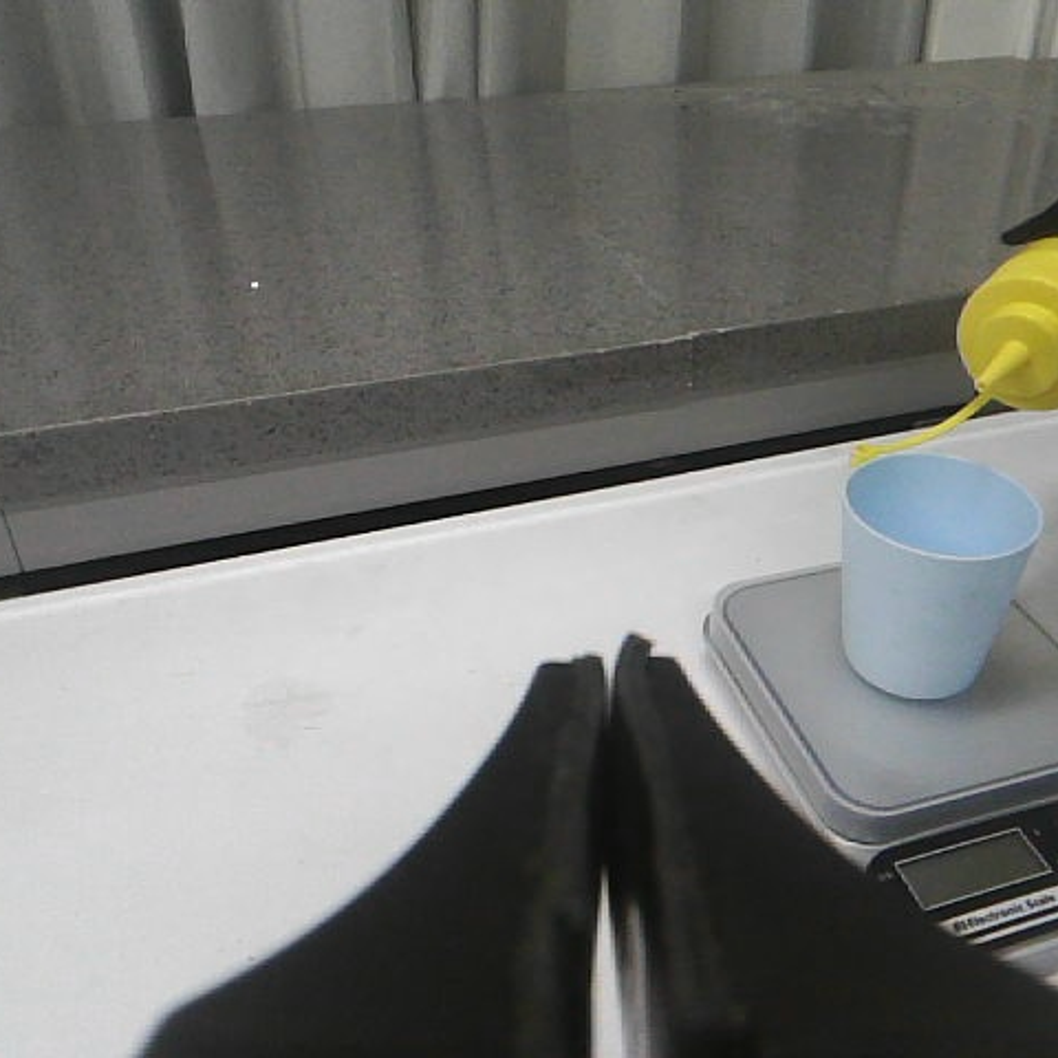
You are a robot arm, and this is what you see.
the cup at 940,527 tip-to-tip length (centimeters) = 10.2
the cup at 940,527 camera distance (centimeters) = 46.3
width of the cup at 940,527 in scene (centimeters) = 6.7
